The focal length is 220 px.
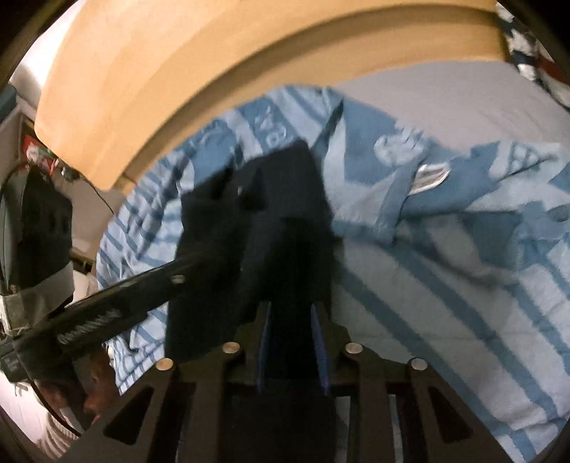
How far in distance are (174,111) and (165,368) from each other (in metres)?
0.384

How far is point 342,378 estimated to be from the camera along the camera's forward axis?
67 millimetres

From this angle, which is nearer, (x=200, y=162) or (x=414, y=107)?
(x=414, y=107)

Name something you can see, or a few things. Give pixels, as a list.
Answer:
- dark garment [270, 214]

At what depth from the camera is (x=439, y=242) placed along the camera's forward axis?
129 mm

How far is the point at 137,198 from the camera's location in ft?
1.130

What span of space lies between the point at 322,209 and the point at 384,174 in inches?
2.24

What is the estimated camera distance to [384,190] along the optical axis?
149 mm

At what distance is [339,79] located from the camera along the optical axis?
0.267 m

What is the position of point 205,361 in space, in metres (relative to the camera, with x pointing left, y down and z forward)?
(0.030, 0.043, 0.072)

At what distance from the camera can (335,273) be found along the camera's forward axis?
0.546ft

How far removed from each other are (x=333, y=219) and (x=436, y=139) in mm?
131

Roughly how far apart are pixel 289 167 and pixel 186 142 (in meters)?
0.280

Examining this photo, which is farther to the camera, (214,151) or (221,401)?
(214,151)

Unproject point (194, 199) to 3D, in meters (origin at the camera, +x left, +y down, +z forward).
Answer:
(0.100, -0.052, 0.224)

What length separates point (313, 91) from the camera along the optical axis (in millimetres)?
249

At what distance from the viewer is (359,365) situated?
2.70 inches

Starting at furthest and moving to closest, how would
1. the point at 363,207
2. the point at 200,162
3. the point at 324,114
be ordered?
the point at 200,162 → the point at 324,114 → the point at 363,207
